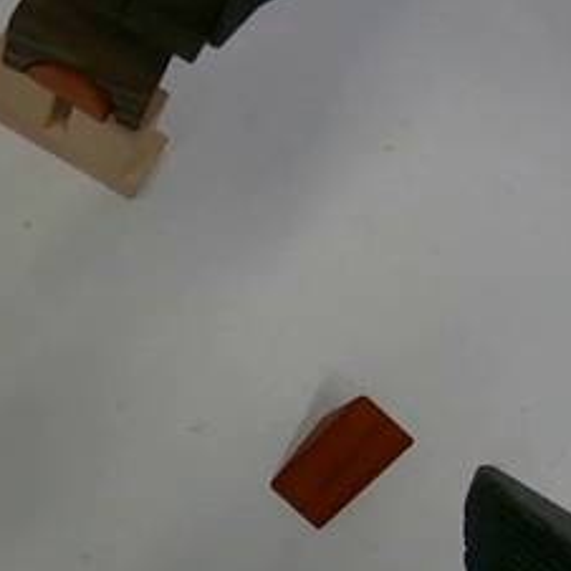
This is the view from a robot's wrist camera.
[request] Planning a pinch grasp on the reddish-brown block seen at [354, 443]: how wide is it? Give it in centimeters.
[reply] Close to 3.3 centimeters.
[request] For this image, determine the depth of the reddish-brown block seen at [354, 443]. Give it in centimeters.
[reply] Estimated at 40.8 centimeters.
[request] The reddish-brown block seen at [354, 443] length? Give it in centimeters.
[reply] Around 5.7 centimeters long.
